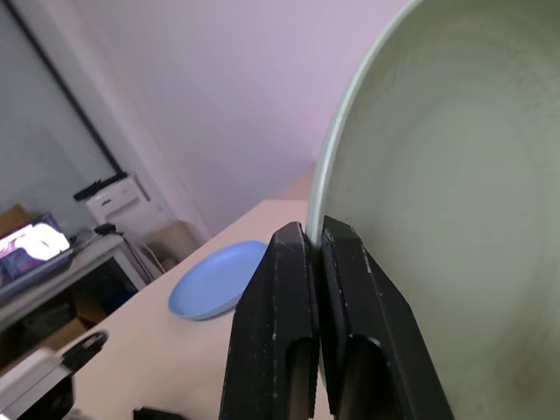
Say whether point (360,227) is located less than 20 centimeters from the camera that shot this. Write 1 for yes and 0 for no.
1
Distance from point (407,143) to point (388,195)? (in cm) Round it.
2 centimeters
point (480,251) further from lens than point (378,236)
Write 1 for yes and 0 for no.
1
How far does the camera sit from point (407,143)? (in cm) Round it.
12 centimeters
Which is the more faraway one, point (388,195) or point (298,258)?
point (388,195)
Estimate how far from the lens point (417,164) is. (in cm) Round it.
12 centimeters
